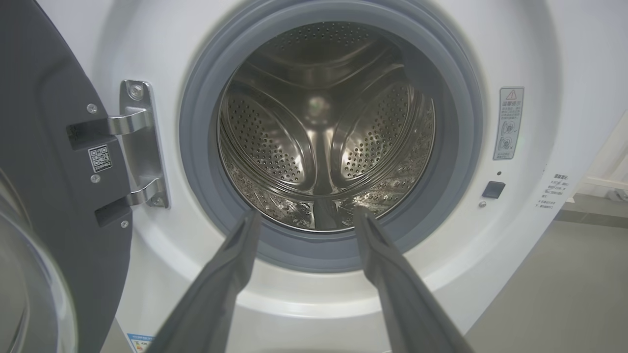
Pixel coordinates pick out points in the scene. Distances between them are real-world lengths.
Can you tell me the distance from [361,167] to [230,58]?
1.484 ft

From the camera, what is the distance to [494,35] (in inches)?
7.93

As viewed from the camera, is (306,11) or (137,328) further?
(137,328)

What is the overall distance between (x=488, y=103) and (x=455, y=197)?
111 millimetres

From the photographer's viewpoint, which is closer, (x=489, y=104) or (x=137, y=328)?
(x=489, y=104)

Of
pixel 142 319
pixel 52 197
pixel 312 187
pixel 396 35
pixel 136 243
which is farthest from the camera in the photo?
pixel 312 187

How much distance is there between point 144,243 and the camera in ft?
0.938

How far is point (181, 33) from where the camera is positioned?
0.197 m

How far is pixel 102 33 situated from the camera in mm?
181

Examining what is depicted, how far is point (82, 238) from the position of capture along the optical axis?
0.611 ft

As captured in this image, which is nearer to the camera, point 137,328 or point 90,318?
point 90,318

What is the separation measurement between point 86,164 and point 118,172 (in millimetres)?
32

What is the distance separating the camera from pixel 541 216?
0.282 m

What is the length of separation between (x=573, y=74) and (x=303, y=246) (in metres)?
0.351

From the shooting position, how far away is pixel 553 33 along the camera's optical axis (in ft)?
0.618

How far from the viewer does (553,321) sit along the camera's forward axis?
2.114 ft

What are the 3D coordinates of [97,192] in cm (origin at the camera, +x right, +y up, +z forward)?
(-17.6, -1.6, 19.3)

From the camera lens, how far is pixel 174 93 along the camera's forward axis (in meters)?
0.221

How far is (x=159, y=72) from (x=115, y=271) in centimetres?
19.7

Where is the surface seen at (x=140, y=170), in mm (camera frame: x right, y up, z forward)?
(-175, 3, 243)

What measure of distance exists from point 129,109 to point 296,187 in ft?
1.448

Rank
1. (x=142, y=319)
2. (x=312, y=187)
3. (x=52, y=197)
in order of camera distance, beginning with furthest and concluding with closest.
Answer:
(x=312, y=187) → (x=142, y=319) → (x=52, y=197)

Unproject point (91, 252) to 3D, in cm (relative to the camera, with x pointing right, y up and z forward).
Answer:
(-18.7, -6.7, 19.9)
